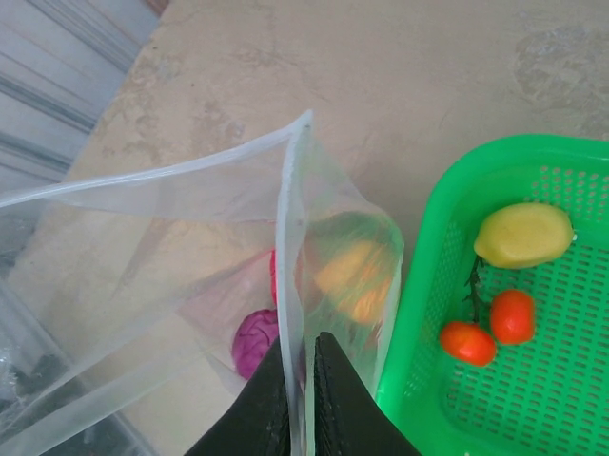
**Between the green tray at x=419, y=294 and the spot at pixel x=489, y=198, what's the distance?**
Close to 10.0 centimeters.

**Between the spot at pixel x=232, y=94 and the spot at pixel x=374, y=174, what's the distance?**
Close to 21.0 centimeters.

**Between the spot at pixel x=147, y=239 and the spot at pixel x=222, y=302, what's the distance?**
Close to 13.3 centimeters.

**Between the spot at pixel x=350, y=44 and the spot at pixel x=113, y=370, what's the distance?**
Close to 47.1 centimeters.

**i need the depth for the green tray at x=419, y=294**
Somewhere near 26.0 centimeters.

